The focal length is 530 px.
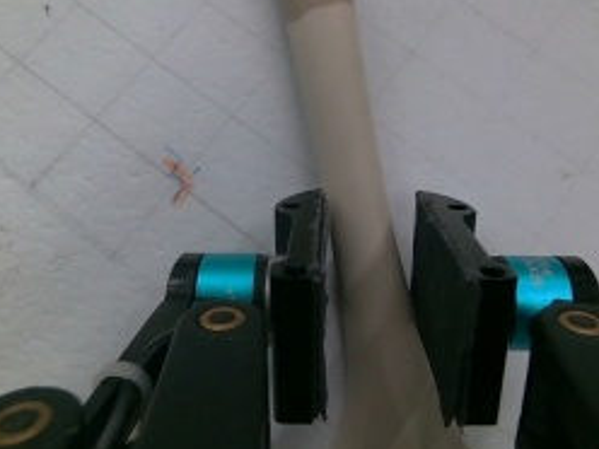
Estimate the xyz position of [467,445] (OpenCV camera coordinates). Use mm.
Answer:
(30, 39, 92)

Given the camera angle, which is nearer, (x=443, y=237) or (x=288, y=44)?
(x=443, y=237)

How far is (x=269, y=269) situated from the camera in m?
0.078

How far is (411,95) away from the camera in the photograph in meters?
0.122

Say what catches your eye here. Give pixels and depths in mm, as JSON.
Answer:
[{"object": "wooden spatula", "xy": [346, 141], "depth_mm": 108}]

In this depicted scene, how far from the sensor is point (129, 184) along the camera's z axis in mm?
116

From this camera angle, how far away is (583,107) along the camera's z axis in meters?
0.122

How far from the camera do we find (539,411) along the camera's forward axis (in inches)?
2.60

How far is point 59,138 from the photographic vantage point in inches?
4.66

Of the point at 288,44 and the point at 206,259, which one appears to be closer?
the point at 206,259

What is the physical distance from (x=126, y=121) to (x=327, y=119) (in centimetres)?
4.5

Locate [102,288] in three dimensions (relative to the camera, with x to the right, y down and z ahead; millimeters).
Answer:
(-41, 13, 111)

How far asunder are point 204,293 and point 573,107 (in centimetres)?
9.8

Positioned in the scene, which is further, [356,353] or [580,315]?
[356,353]

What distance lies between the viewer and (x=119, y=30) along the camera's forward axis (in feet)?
0.409

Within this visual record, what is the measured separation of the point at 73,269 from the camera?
0.112 m

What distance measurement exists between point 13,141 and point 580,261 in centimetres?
11.6
